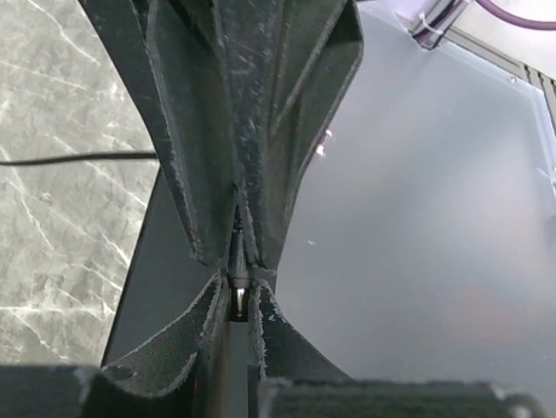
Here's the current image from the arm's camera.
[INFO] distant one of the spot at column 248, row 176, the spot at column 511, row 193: spot at column 511, row 193
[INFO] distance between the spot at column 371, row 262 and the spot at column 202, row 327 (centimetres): 36.8
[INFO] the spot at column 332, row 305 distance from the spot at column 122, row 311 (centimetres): 17.6
